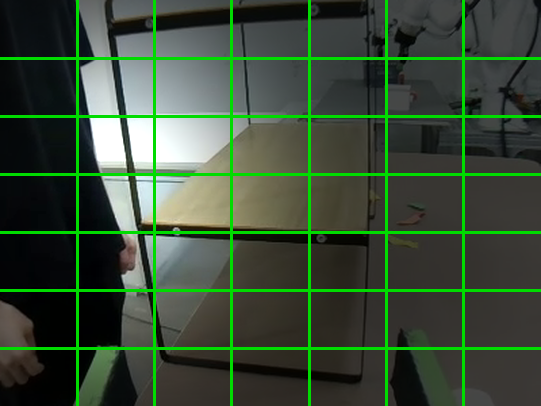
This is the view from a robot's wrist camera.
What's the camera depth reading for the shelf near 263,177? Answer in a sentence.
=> The camera sees the shelf near 263,177 at a depth of 20.5 in.
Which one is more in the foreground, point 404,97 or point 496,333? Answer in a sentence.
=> From the camera's viewpoint, the closer of point 404,97 and point 496,333 is point 496,333.
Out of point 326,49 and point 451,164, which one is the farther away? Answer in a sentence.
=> Out of point 326,49 and point 451,164, the one further from the camera is point 326,49.
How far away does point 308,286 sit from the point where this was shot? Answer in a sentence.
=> The estimated depth of point 308,286 from the camera is 24.3 in.
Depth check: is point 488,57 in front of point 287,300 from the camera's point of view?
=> No.
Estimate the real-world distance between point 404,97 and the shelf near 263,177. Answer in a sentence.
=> From point 404,97 to the shelf near 263,177 it is 63.8 in.
